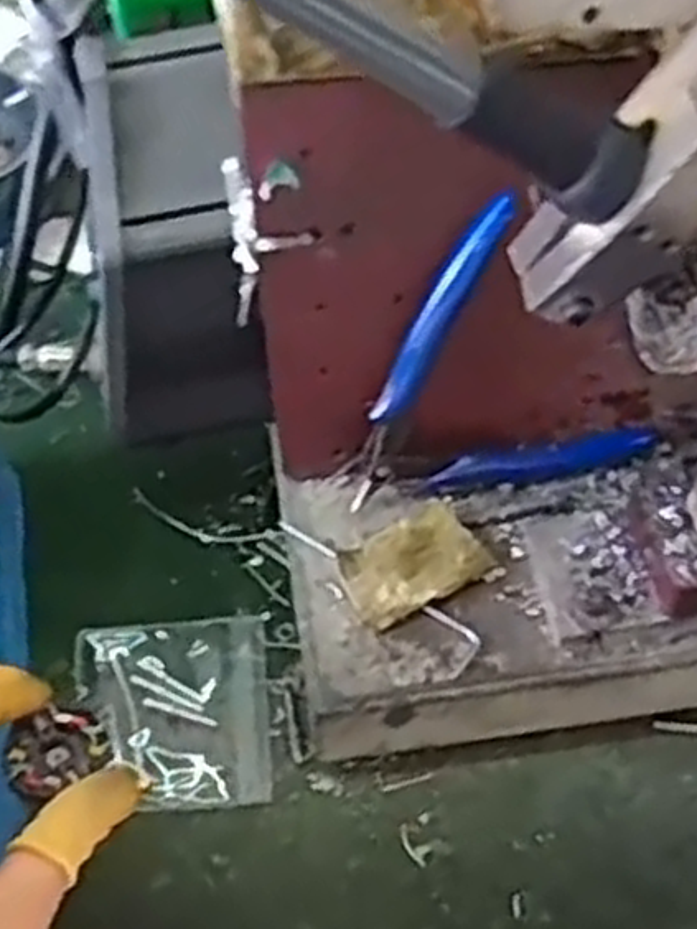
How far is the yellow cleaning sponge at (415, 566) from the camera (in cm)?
42.1
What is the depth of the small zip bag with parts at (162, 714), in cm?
44.4
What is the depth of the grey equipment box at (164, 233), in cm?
43.6
